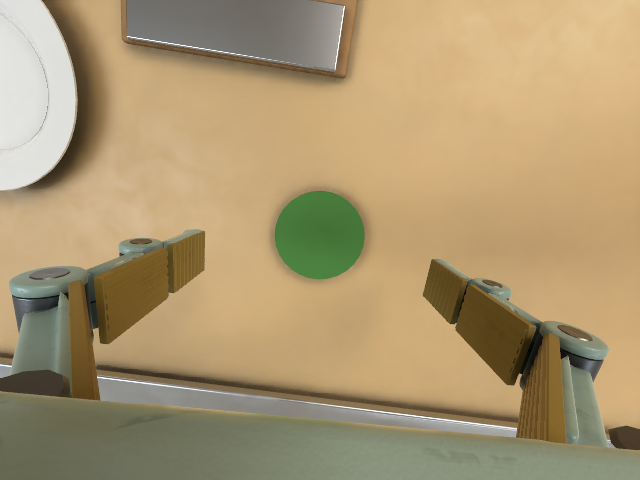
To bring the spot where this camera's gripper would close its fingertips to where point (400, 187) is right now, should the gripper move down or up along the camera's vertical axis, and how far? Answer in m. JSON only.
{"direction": "up", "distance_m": 0.076}

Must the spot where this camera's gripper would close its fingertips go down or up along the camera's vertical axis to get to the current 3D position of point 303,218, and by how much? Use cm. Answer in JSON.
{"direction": "up", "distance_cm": 4.3}

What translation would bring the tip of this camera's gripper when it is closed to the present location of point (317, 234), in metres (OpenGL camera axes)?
(-0.001, 0.025, -0.079)

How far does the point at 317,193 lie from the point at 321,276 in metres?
0.09

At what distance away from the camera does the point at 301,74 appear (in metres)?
0.25

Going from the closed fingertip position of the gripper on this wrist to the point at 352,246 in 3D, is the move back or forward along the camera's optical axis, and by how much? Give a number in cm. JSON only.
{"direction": "forward", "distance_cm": 8.1}

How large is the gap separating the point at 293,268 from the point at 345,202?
0.311 feet

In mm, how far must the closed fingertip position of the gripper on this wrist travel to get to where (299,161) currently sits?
127

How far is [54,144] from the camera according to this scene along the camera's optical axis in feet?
0.84

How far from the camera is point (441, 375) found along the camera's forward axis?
32.6 cm

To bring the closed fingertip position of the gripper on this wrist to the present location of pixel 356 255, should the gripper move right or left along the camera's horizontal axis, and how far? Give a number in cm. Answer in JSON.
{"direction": "right", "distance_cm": 4.3}

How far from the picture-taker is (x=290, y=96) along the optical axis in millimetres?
256

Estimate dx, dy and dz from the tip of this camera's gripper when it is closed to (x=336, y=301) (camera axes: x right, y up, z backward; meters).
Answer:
(0.022, -0.056, -0.107)

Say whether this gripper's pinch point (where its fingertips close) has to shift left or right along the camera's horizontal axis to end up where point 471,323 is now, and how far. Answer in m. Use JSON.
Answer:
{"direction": "right", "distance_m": 0.089}

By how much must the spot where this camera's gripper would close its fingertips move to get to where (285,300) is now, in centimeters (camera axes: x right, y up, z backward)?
(-4.1, -5.5, -10.9)

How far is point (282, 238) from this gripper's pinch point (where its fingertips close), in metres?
0.09

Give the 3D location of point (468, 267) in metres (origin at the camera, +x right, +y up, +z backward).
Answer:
(0.173, -0.032, -0.292)

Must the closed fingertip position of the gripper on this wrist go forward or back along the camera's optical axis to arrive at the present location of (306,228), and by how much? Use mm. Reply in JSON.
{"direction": "forward", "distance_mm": 77}

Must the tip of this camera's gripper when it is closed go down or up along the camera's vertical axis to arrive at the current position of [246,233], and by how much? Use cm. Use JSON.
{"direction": "up", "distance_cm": 2.7}

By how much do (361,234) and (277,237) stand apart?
0.305 feet
